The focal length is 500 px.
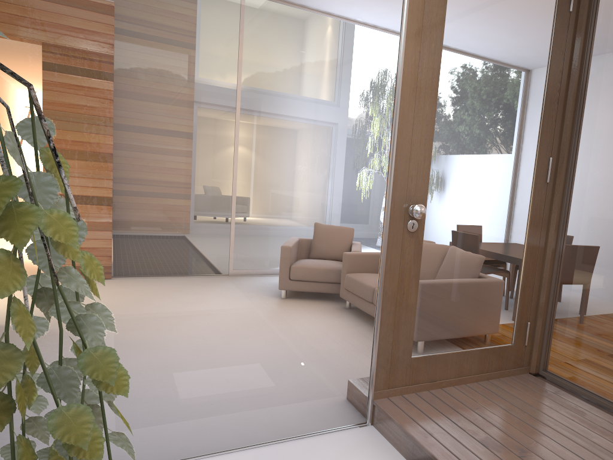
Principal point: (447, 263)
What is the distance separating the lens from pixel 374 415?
8.45 ft

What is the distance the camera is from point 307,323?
7.59ft

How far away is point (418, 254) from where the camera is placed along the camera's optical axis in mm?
2569

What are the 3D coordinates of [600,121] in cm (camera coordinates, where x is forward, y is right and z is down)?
(281, 83, -79)

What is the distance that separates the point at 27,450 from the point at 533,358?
3036 millimetres

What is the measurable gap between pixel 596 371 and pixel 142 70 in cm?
255

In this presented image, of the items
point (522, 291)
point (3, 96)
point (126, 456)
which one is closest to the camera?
point (3, 96)

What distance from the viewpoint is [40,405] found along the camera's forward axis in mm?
335

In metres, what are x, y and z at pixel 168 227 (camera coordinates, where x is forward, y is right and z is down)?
(1.94, -1.08, -0.14)

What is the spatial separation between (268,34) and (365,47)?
1.37 ft

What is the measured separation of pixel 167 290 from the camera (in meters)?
1.97

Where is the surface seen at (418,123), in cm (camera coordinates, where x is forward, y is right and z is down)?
(244, -16, -68)

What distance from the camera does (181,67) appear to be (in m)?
1.87

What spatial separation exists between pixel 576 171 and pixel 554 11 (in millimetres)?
885

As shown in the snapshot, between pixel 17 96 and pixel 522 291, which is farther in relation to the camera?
pixel 522 291

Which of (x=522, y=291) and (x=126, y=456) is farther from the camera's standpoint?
(x=522, y=291)

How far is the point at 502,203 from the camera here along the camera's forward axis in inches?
111

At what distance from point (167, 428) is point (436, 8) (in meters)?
2.19

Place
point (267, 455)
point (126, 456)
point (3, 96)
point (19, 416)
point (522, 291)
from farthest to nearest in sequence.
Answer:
point (522, 291)
point (267, 455)
point (126, 456)
point (19, 416)
point (3, 96)

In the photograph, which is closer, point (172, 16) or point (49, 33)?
point (49, 33)

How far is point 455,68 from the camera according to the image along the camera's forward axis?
251 centimetres

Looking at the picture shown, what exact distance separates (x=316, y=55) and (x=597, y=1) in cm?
167

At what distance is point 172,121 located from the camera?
1.88 m
